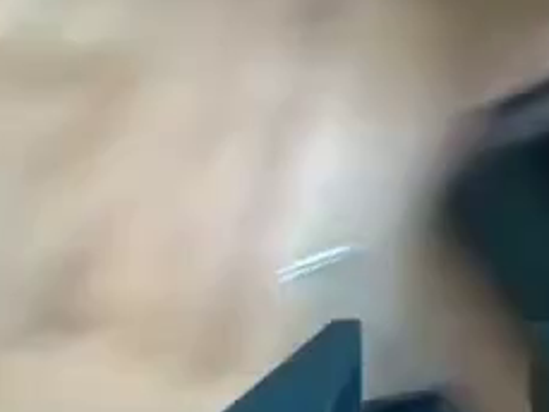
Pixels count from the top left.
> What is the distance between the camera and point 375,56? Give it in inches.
8.5 inches
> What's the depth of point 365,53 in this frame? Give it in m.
0.216 metres
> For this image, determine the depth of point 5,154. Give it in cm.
19.1 centimetres
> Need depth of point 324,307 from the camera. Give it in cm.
17.7 centimetres
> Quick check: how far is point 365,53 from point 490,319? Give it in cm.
8.3 centimetres
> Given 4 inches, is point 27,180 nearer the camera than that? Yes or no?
no
